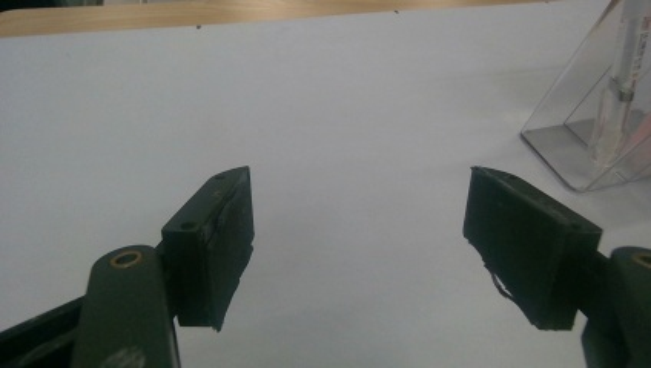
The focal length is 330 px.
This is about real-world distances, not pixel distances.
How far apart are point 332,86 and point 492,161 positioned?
130 mm

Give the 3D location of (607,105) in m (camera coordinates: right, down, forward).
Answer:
(0.158, -0.045, 0.186)

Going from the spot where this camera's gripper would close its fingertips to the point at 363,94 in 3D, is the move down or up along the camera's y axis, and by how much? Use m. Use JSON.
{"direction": "up", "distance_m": 0.072}

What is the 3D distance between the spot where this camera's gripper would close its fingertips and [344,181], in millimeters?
92

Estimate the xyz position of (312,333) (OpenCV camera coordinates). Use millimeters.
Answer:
(-6, 66, 147)

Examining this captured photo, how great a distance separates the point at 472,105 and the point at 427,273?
6.18 inches

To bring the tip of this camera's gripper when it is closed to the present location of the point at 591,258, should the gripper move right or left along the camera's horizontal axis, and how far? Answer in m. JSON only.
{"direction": "right", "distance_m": 0.048}

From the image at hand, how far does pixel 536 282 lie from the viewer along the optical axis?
0.079 meters

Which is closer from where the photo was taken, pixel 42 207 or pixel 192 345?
pixel 192 345

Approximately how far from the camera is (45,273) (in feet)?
0.508

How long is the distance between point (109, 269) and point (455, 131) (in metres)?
0.231

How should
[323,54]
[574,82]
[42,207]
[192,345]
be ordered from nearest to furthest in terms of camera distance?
1. [192,345]
2. [42,207]
3. [574,82]
4. [323,54]

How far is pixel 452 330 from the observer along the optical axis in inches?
5.98

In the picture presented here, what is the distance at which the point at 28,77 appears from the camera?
0.792 ft

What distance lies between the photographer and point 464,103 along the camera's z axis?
263 millimetres

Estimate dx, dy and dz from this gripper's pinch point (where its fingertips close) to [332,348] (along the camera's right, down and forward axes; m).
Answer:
(-0.007, 0.069, 0.032)

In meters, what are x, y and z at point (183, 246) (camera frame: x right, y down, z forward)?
(-0.028, 0.012, 0.066)

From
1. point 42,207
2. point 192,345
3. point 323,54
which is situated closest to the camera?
point 192,345

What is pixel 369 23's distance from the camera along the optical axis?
13.15 inches

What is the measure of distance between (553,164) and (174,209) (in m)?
0.241

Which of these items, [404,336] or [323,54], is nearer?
[404,336]

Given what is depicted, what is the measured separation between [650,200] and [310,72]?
0.820 ft

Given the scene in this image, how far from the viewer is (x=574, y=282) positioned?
7.4 cm

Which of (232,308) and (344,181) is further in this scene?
(344,181)

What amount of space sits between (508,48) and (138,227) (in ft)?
1.164

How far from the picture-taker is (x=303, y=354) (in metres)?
0.141

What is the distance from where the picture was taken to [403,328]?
0.151 metres
